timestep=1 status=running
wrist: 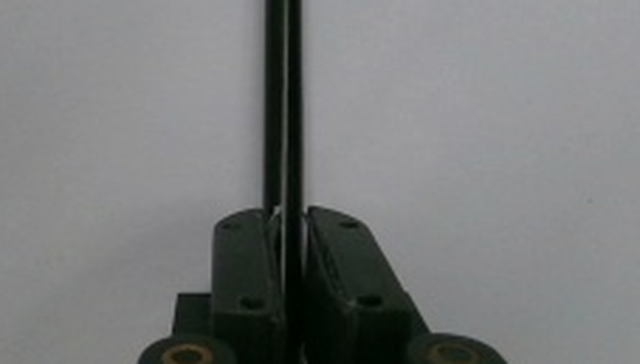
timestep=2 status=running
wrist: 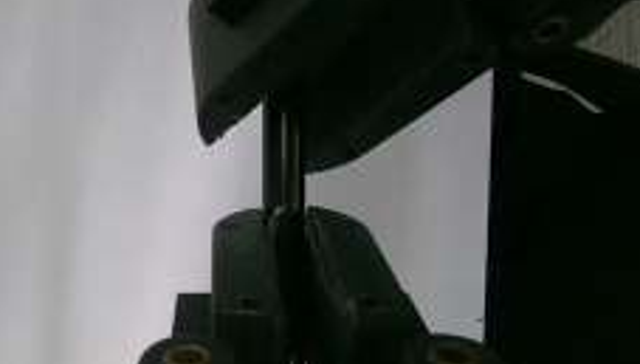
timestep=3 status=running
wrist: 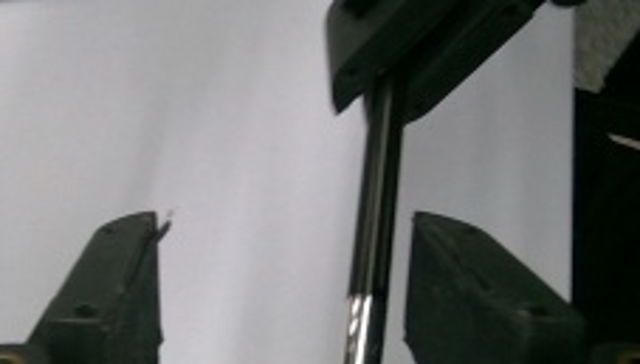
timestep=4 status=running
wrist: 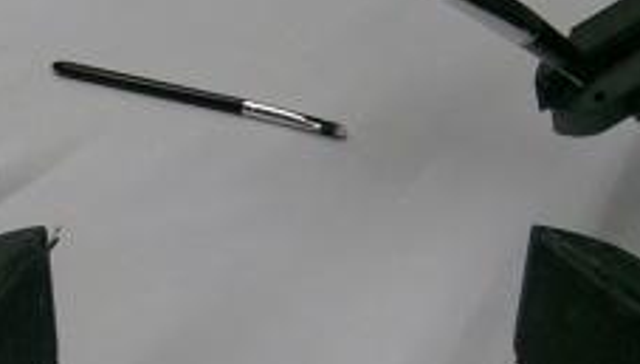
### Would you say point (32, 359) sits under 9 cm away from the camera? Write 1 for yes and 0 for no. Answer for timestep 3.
1

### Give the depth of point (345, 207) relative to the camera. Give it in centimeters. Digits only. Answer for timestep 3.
22.4

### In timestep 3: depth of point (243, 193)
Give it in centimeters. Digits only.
21.9

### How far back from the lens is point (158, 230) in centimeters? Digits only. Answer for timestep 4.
24.5

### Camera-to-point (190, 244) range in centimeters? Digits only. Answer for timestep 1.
11.2

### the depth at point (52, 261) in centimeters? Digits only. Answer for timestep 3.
19.8

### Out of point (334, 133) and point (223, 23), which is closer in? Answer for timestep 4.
point (334, 133)

